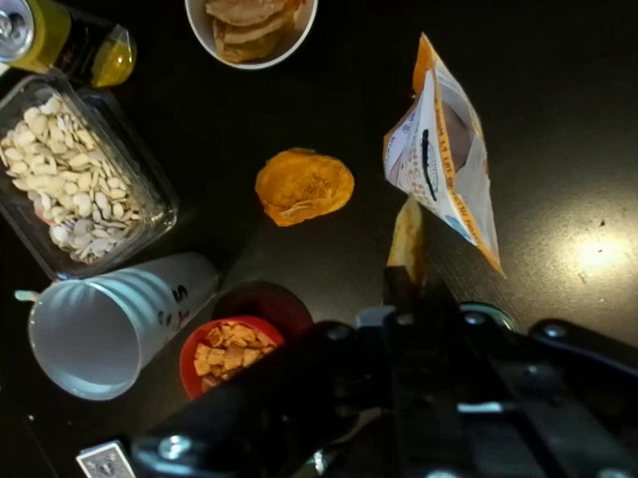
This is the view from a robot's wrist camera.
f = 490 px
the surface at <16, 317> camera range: 61.7 centimetres
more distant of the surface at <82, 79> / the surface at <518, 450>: The surface at <82, 79>
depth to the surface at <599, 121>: 41.2 centimetres
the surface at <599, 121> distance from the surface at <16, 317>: 68.0 centimetres
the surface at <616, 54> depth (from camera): 39.9 centimetres
